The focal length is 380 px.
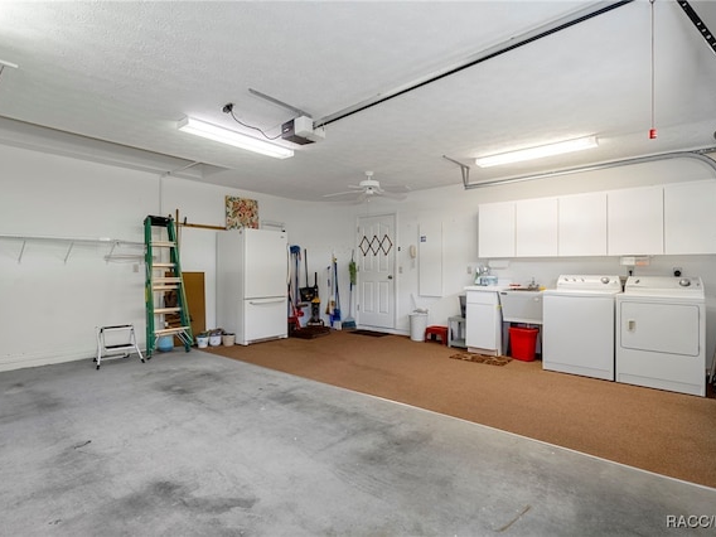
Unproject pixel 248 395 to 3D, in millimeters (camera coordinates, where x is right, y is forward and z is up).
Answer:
(-1106, 3840, -1284)

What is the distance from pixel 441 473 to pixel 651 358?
3.20 metres

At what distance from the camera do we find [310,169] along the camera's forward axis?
5.60 m

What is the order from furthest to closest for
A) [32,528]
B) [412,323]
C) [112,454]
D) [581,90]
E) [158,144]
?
[412,323] > [158,144] > [581,90] > [112,454] > [32,528]

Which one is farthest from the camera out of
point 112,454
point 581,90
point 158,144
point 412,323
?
point 412,323

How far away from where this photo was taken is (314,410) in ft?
11.3

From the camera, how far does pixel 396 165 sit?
5435mm

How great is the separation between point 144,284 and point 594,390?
620cm

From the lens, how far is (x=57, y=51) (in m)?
2.62

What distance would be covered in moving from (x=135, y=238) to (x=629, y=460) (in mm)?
6348

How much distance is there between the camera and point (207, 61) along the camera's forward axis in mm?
2725

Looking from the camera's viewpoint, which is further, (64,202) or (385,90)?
(64,202)

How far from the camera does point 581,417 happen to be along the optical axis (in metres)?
3.30

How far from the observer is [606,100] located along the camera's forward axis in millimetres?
3324

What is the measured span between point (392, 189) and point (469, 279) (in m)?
2.15

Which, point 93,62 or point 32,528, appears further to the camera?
point 93,62

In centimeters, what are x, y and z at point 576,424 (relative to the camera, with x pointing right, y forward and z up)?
(182, 317, -130)

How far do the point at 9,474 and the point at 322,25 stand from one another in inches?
134

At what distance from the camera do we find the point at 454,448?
272cm

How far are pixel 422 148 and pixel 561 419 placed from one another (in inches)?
127

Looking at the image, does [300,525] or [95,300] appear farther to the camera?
[95,300]

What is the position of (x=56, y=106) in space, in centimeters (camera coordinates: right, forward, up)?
(-284, 356, 152)

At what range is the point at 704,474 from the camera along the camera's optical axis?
94.3 inches
